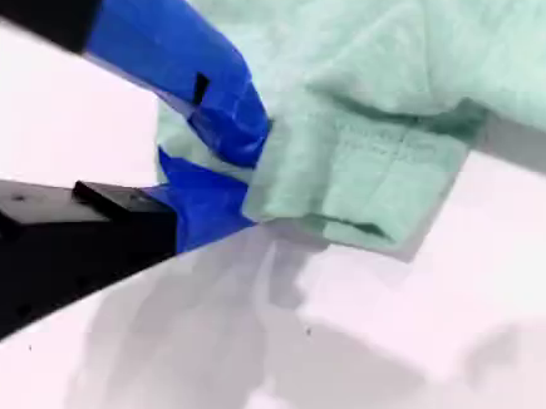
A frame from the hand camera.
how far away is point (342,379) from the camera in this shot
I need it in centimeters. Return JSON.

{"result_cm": 11.9}

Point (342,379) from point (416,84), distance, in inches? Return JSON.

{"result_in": 2.8}

